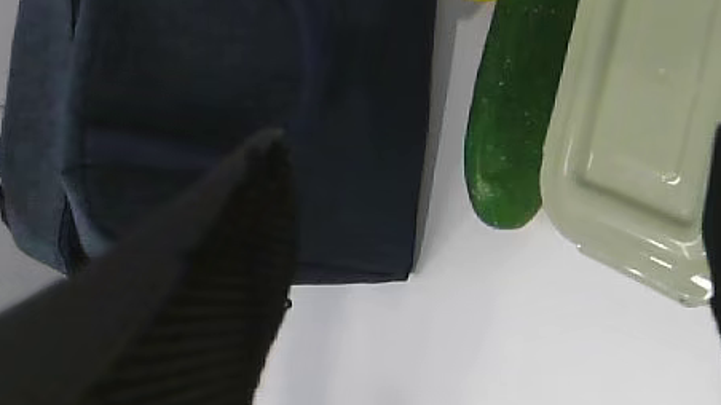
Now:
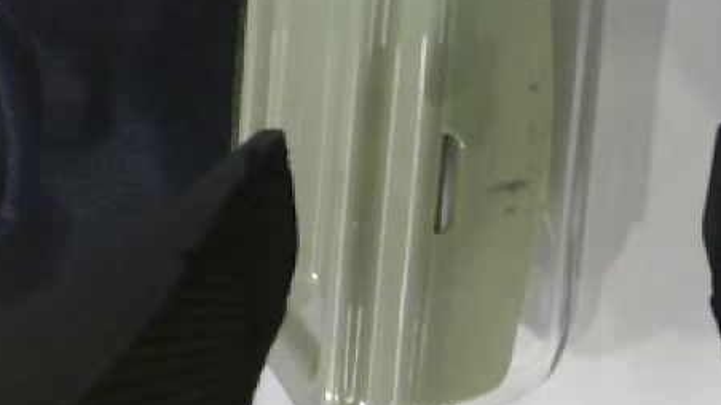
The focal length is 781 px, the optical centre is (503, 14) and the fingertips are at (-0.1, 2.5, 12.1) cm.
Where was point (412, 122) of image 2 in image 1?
out of view
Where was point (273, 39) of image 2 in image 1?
[621, 27]
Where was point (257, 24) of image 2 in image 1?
[604, 17]
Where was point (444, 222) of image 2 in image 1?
out of view
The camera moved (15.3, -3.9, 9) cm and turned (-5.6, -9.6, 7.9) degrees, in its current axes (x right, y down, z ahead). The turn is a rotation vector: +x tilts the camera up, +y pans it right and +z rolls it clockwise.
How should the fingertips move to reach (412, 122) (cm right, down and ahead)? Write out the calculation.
Same point in image 1: out of view, so can't triangulate
Depth: about 14.3 cm
Right of the camera = (x - centre x) * depth / focal length = (412 - 503) * 14.3 / 781 = -1.7 cm
Down from the camera = (y - centre y) * depth / focal length = (122 - 14) * 14.3 / 781 = 2.0 cm
Offset = (right, down, depth) - fingertips = (-1.7, 2.0, 14.3) - (-0.1, 2.5, 12.1) = (-1.6, -0.5, 2.2) cm
Between the fingers? no
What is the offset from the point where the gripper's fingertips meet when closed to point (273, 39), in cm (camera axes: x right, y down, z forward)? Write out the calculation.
Same point in image 1: (621, 27)
Lens distortion: small
With the camera's turn undone = (621, 27) rotated by (5.6, 9.6, -7.9) degrees = (755, -77)
Disparity in x = 755 - 273 = 482 px
Pixels from centre = 755 - 503 = 252 px
Depth = (focal length * move right - pixels from centre * move ahead) / disparity = (781 * 15.3 - 252 * 9) / 482 = (11949.3 - 2268) / 482 = 9681.3 / 482 = 20.1 cm
Right of the camera = (x - centre x) * depth / focal length = (273 - 503) * 20.1 / 781 = -5.9 cm
Down from the camera = (y - centre y) * depth / focal length = (39 - 14) * 20.1 / 781 = 0.6 cm
Offset = (right, down, depth) - fingertips = (-5.9, 0.6, 20.1) - (-0.1, 2.5, 12.1) = (-5.8, -1.9, 8.0) cm
Between the fingers? no
